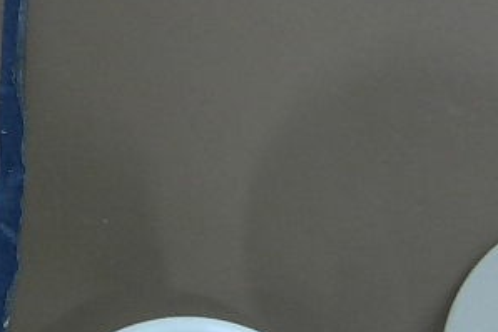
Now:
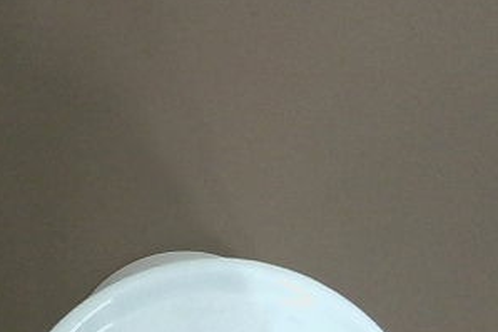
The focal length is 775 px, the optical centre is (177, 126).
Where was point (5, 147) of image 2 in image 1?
[343, 87]
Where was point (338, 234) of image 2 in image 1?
out of view
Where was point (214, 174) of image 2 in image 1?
out of view
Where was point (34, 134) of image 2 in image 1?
[378, 69]
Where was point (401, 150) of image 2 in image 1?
out of view
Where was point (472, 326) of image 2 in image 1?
out of view
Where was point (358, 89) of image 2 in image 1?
out of view
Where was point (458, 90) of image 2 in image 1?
out of view
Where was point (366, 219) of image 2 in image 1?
out of view
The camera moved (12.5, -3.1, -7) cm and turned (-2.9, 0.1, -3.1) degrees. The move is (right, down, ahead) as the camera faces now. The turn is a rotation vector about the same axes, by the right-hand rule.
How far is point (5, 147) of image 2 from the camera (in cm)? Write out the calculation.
Same point in image 1: (343, 87)
Lens distortion: small
Without the rotation = (343, 87) rotated by (2.9, -0.1, 3.1) degrees = (345, 57)
Parallax in x = 345 - 5 = 340 px
Pixels from centre = 345 - 177 = 168 px
Depth = (focal length × move right - pixels from centre × move ahead) / parallax = (775 × 12.5 - 168 × (-7)) / 340 = (9687.5 - (-1176)) / 340 = 10863.5 / 340 = 32.0 cm
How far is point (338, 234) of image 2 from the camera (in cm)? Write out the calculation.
Same point in image 1: out of view, so can't triangulate
Estimated depth ≈ 32.3 cm
